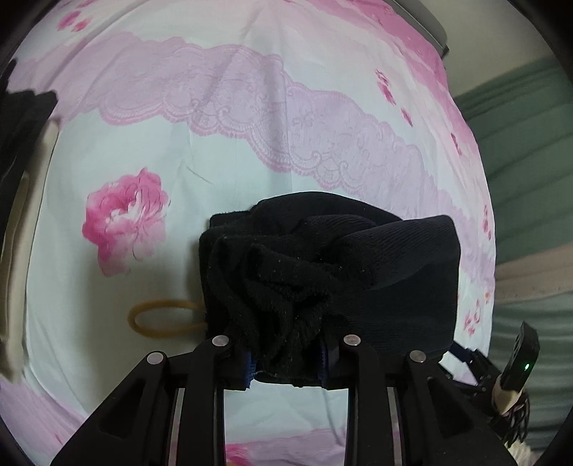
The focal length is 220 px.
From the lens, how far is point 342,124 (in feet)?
0.70

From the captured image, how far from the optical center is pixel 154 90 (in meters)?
0.14

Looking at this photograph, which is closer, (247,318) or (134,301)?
(247,318)

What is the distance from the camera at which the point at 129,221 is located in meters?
0.12

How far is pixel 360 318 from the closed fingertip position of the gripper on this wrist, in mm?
47

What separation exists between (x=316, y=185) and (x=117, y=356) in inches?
8.39

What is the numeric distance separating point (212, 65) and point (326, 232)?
0.657 feet

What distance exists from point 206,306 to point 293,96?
0.691 ft

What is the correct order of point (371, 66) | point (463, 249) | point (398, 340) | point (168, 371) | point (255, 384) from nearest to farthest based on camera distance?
point (168, 371) → point (398, 340) → point (255, 384) → point (371, 66) → point (463, 249)

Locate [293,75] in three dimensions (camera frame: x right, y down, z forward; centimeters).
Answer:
(1.2, -18.8, 19.5)

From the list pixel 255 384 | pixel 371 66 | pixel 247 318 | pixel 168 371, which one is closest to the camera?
pixel 168 371

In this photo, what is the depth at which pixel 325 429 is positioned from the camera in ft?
0.58

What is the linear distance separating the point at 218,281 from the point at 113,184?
0.363ft

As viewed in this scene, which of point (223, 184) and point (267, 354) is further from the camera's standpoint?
point (223, 184)

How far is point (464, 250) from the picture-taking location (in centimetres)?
38.0

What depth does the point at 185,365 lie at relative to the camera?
0.221 feet

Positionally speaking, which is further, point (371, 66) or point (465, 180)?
point (465, 180)

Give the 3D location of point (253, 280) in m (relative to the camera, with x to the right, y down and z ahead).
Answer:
(-0.012, 0.015, 0.089)

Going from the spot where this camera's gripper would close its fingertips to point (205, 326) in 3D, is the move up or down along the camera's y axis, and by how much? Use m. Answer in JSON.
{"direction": "down", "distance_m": 0.022}

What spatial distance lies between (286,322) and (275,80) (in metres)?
0.22

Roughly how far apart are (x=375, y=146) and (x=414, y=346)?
219mm

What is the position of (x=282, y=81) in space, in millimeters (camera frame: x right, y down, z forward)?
(-1, -171, 187)

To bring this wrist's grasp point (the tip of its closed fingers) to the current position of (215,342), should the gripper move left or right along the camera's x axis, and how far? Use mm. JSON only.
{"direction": "left", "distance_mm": 26}

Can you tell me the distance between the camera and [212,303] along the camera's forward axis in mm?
129

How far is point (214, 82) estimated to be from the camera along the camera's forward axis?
0.519ft

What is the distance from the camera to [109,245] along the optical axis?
0.11m

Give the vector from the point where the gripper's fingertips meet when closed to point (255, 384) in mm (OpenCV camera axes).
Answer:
(-23, 80, 22)
